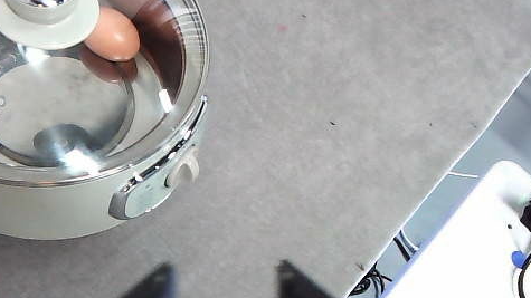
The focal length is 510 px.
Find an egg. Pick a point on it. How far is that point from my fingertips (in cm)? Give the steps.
Where the fingertips would meet: at (224, 278), depth ≈ 13.3 cm
Egg: at (114, 32), depth ≈ 45.1 cm
Ahead = object depth - fingertip depth = 45.1 - 13.3 = 31.8 cm
Right of the fingertips ≈ -9.8 cm
Down from the fingertips ≈ -15.4 cm
Straight-line distance = √(ahead² + right² + down²) = √(31.8² + (-9.8)² + (-15.4)²) = 36.7 cm
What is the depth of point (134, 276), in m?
0.446
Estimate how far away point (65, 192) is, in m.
0.335
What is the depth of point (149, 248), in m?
0.459
